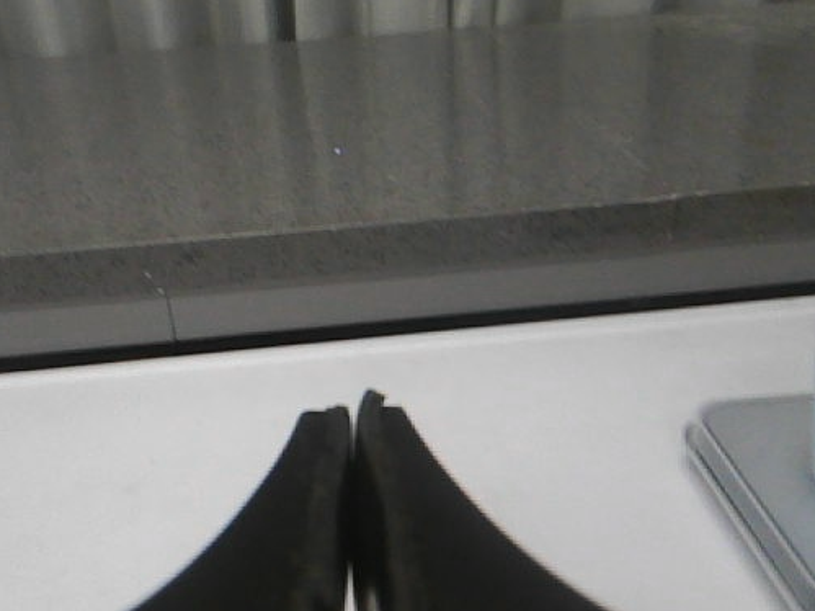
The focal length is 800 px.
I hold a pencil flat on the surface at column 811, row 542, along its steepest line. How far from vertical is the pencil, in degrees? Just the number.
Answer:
87
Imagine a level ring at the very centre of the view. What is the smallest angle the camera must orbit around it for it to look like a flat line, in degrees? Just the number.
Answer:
30
